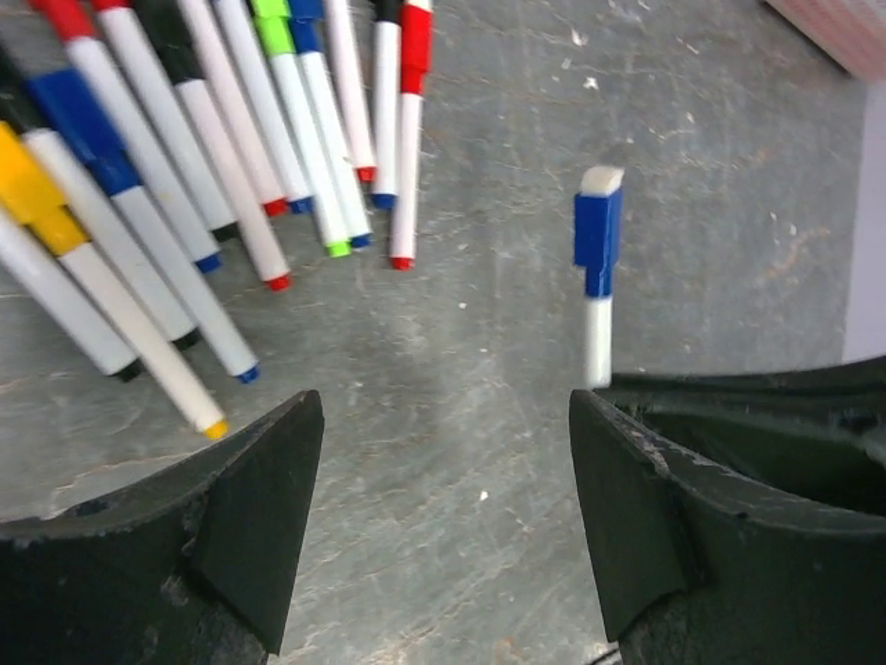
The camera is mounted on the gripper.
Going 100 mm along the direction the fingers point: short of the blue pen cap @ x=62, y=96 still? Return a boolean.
false
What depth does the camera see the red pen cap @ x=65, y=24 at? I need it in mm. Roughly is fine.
148
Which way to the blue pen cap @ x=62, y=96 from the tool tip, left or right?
left
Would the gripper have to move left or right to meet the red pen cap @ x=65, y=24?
left
